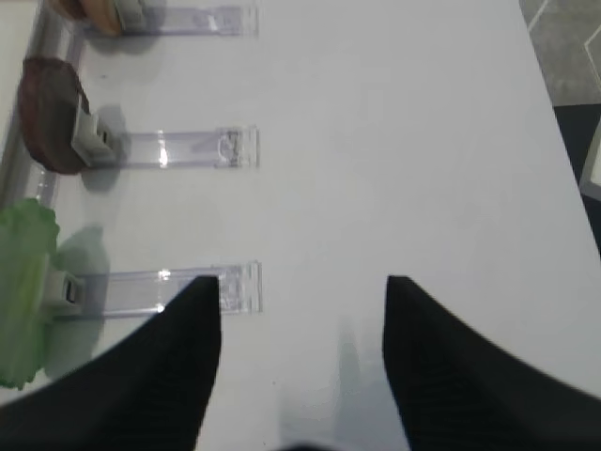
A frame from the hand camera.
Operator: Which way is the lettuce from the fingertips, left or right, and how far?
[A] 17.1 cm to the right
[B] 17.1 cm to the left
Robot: B
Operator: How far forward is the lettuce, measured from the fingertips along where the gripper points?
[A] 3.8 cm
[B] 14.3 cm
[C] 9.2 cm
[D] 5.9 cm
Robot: B
